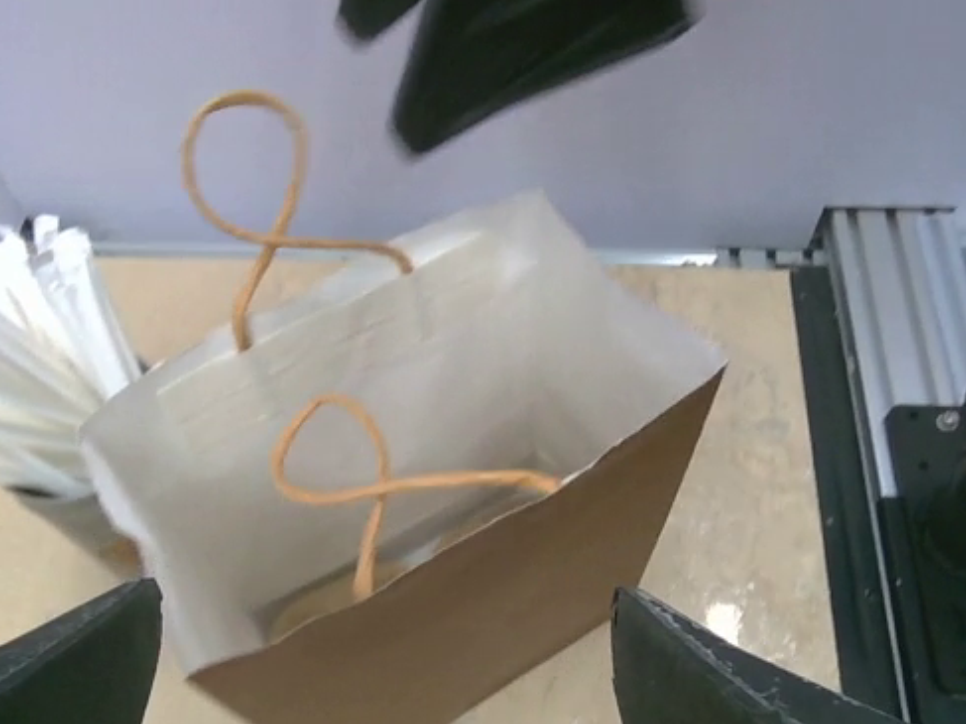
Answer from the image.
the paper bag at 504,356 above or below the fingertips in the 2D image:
above
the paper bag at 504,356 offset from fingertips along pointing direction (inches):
9.0
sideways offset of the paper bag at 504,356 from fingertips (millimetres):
52 right
